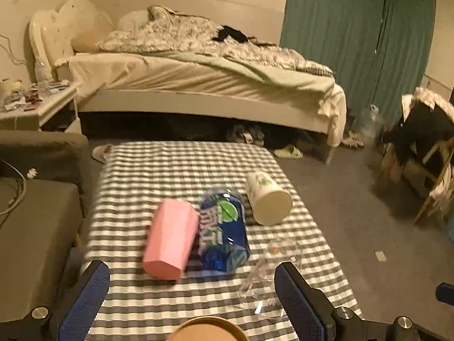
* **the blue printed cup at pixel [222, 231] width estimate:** 65 millimeters
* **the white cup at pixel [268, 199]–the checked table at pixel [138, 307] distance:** 250 millimeters
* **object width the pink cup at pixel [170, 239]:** 58 millimeters
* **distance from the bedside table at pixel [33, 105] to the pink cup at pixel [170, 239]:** 1007 millimeters
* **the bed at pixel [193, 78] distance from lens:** 1281 millimeters
